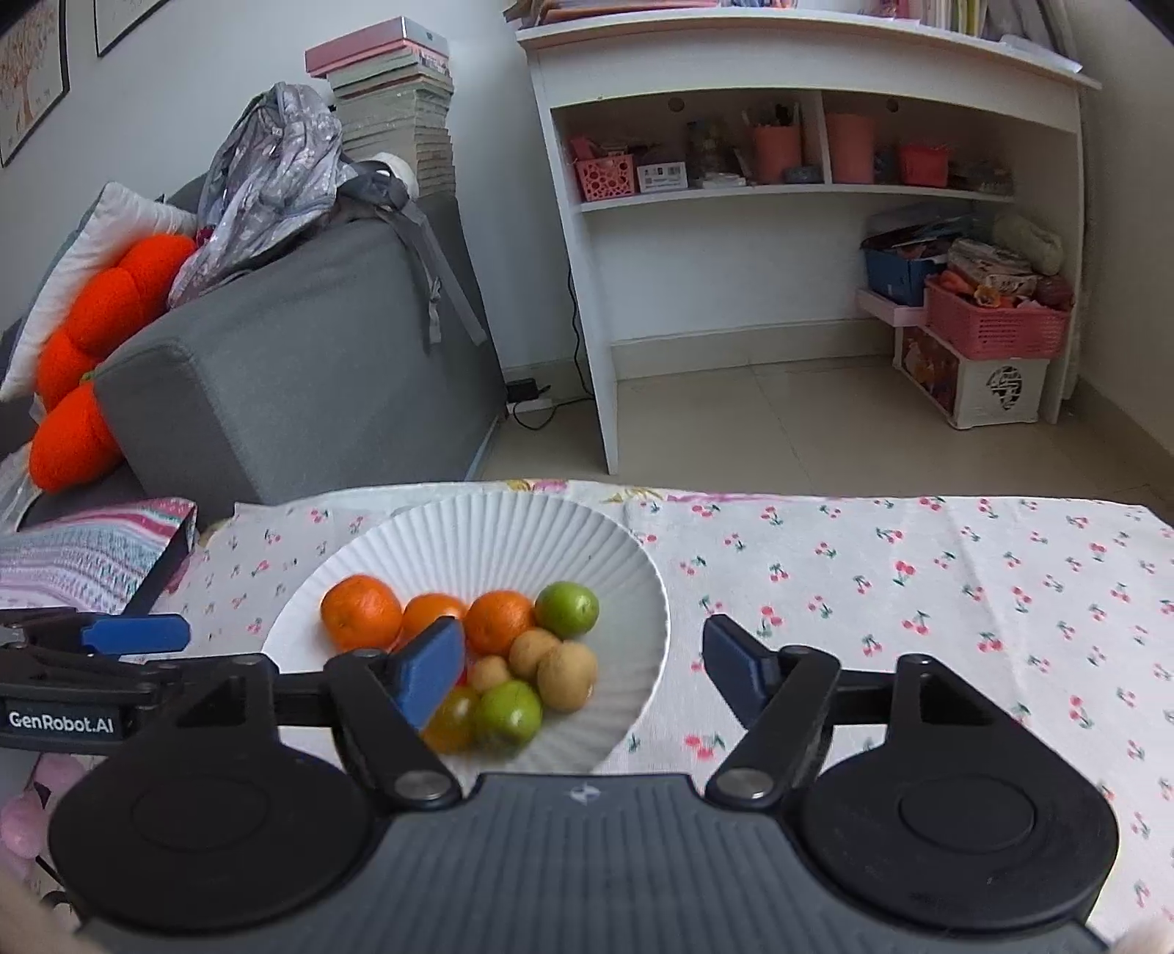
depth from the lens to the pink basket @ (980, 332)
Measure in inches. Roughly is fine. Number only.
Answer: 29
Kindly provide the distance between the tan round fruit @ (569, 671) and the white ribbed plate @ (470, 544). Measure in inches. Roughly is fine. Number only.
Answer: 5
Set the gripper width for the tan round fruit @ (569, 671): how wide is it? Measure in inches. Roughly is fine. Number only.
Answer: 1
